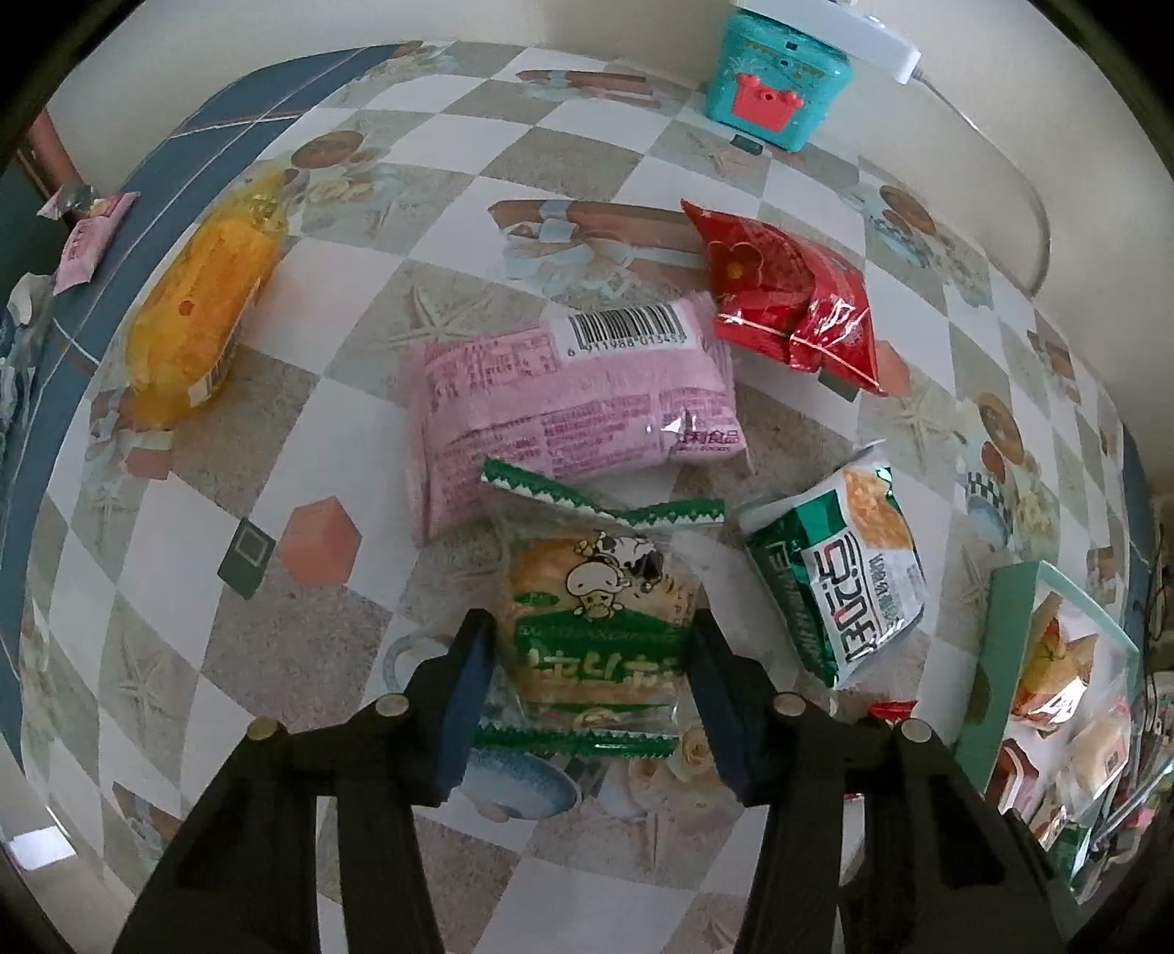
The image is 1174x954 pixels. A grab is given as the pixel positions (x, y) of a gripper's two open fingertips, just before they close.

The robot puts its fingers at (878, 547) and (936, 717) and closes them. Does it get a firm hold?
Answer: No

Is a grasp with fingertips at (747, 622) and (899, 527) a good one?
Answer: Yes

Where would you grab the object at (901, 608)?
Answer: [[804, 442], [897, 654]]

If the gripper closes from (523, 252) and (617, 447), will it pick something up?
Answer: No

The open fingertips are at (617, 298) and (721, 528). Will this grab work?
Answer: Yes

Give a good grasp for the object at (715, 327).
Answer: [[639, 295], [731, 509]]

